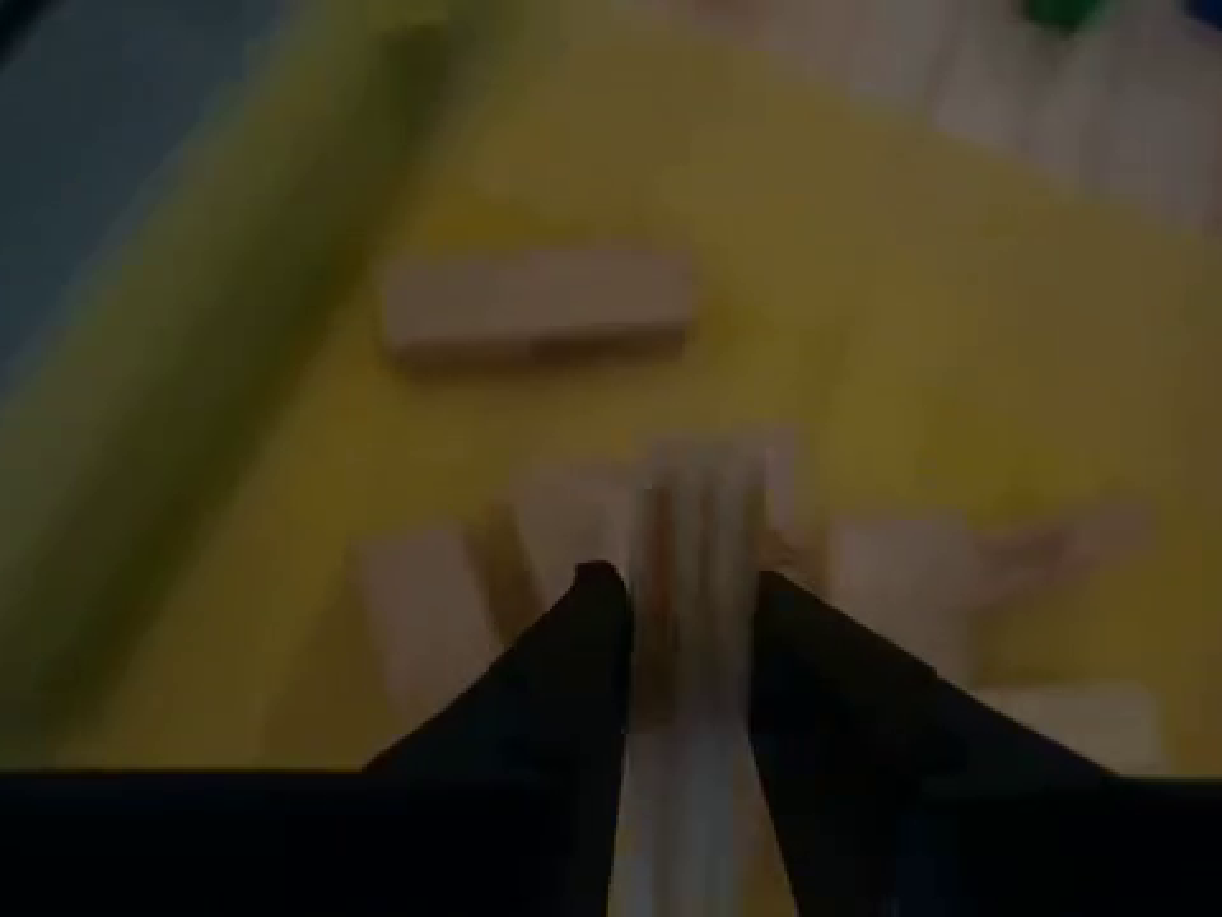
A string stretched from the pale wooden block at pixel (523, 304) to the tan wooden block at pixel (439, 648) would measure 0.08m.
The longest visible dimension of the pale wooden block at pixel (523, 304) is 0.07m.
